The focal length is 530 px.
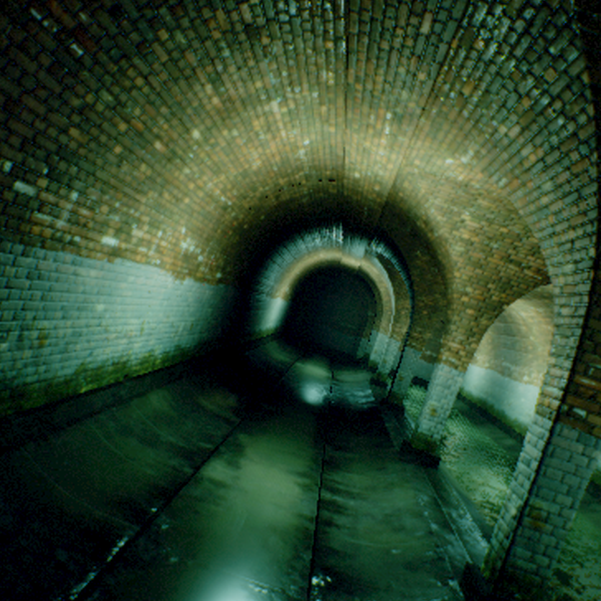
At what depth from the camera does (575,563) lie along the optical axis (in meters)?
7.97

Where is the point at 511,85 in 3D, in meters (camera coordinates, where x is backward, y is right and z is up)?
(-4.18, 1.65, 1.67)

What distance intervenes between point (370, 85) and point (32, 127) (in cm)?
300

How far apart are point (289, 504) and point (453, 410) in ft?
56.8

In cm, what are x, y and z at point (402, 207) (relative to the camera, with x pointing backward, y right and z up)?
(-973, 188, 168)

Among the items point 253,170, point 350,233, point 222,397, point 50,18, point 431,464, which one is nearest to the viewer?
point 50,18

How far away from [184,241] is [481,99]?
4694 millimetres

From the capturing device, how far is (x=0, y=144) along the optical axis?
368 cm

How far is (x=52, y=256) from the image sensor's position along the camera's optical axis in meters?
4.76

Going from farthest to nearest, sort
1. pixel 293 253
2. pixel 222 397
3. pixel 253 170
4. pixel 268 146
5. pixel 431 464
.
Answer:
pixel 293 253
pixel 222 397
pixel 431 464
pixel 253 170
pixel 268 146

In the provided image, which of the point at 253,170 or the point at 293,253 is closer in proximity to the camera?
the point at 253,170

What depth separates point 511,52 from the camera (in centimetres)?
387

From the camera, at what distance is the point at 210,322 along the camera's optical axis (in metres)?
11.4

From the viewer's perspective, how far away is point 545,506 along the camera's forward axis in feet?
14.1

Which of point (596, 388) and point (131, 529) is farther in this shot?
point (131, 529)

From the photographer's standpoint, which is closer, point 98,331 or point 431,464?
point 98,331

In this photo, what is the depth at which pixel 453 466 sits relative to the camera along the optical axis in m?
11.5

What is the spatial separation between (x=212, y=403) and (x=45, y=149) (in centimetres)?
657

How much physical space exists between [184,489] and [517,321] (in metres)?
15.6

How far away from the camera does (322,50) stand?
502cm

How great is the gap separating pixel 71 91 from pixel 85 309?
2.39 meters

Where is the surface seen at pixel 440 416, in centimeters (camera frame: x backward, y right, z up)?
(-927, 252, -211)

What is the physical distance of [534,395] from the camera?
17068 mm
